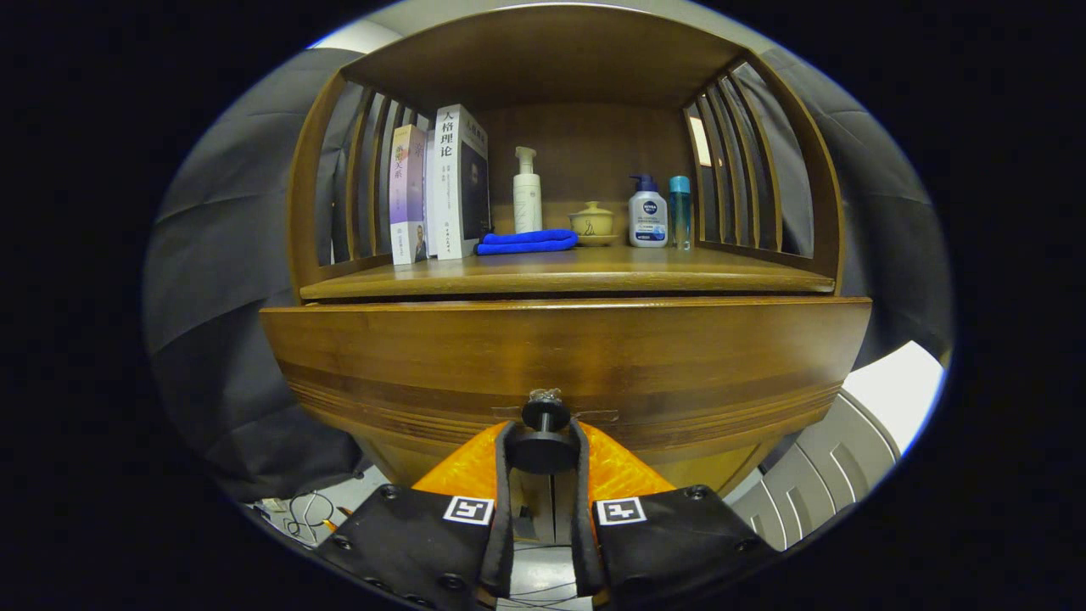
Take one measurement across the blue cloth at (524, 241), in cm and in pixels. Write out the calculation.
Actual size: about 13.4 cm
Edges: (477, 244), (577, 238)
Apparent size = sqrt((577 - 477)^2 + (244 - 238)^2) = 100 px
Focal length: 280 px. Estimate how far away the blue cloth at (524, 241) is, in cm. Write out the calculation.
Depth = focal length * actual size / apparent size = 280 * 13.4 / 100 = 37.5 cm
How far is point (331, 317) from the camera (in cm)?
15.3
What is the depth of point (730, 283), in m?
0.165
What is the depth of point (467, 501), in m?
0.062
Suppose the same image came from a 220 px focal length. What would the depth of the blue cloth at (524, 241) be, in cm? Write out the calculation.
Depth = focal length * actual size / apparent size = 220 * 13.4 / 100 = 29.5 cm
